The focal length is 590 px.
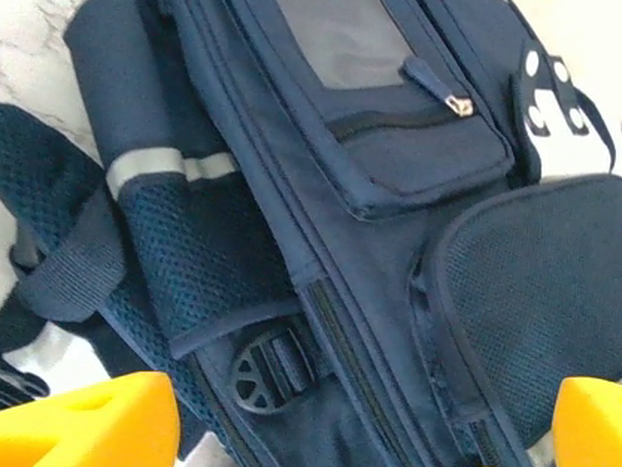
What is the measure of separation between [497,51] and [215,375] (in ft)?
0.81

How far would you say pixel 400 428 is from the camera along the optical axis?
0.23 metres

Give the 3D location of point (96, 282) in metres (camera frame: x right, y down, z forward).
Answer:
(-0.077, 0.018, 0.219)

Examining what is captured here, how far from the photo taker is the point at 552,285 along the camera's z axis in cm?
26.1

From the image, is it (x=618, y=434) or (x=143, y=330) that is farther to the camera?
(x=143, y=330)

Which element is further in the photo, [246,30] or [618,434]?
[246,30]

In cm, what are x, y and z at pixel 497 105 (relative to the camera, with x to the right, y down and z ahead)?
(10.3, -7.0, 31.2)

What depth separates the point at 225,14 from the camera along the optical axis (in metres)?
0.26

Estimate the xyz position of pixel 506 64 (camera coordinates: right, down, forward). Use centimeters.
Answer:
(11.7, -10.1, 33.8)

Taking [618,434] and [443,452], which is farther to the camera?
[443,452]

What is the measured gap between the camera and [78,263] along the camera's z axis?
0.22 meters

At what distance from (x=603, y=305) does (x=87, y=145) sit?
259mm

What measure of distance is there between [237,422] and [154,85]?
0.14 meters

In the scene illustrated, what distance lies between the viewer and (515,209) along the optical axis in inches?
10.66

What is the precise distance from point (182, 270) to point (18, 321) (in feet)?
0.21

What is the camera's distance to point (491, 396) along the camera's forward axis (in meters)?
0.21

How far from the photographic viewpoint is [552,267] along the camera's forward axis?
0.876 feet

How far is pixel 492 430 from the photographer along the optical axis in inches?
8.38

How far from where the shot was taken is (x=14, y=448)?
7.5 centimetres

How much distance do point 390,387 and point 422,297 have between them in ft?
0.12

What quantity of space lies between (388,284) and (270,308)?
0.161ft
